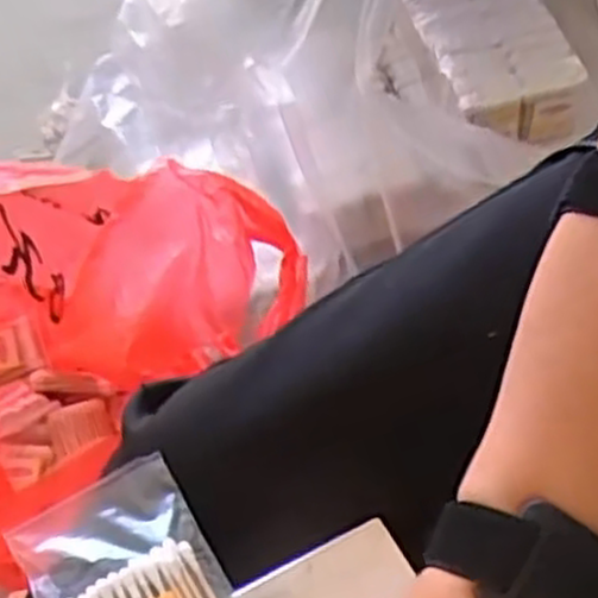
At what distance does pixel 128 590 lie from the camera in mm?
346

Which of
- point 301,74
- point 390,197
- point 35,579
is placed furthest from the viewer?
point 390,197

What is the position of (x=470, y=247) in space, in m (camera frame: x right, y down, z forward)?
(0.068, -0.020, 0.382)

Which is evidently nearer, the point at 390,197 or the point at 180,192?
the point at 180,192

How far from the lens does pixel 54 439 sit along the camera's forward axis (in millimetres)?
863

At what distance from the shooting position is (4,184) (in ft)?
2.454

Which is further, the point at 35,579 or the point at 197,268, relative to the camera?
the point at 197,268

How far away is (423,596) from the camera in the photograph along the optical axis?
0.274 m

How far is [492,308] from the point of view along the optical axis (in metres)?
0.361

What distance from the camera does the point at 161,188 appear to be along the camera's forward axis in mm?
786

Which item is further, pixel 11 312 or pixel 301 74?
pixel 11 312

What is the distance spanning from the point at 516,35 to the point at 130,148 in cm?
34.8

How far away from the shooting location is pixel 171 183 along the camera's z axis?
2.563 ft

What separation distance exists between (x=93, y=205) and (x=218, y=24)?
7.33 inches

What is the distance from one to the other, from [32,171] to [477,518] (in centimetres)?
57.5

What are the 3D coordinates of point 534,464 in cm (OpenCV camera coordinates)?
(6.8, 4.8, 27.3)

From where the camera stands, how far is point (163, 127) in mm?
857

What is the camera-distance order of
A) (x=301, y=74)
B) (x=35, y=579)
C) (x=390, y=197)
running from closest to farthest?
(x=35, y=579) < (x=301, y=74) < (x=390, y=197)

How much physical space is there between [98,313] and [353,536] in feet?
1.432

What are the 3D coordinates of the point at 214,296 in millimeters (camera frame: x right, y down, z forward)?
(-70, -1, 797)

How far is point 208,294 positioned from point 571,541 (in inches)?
21.83

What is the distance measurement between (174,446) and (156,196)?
1.429 ft

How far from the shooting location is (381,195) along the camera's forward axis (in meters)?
0.860
